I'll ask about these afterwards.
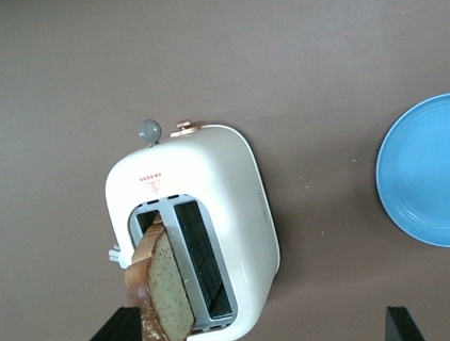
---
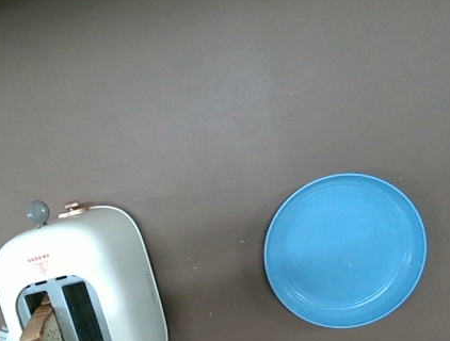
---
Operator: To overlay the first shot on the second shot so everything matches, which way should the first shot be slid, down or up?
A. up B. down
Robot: B.
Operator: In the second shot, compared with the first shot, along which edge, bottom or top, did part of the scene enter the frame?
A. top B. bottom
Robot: A.
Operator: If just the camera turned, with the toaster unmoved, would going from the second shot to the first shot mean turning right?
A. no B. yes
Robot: A.
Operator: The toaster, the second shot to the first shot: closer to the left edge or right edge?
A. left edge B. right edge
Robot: B.
